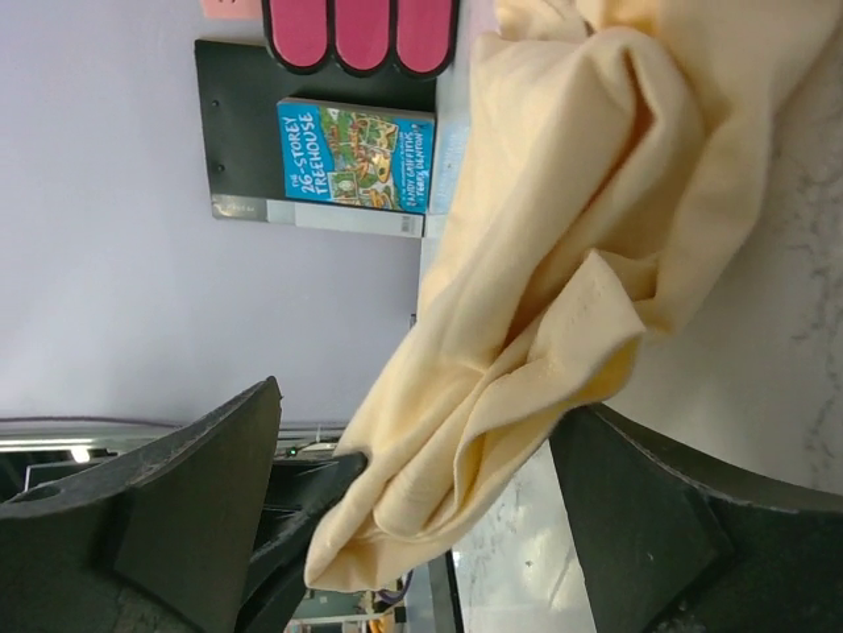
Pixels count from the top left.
remaining end effector advance to the fabric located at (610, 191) (cm): 2
the fabric left or right of hand: right
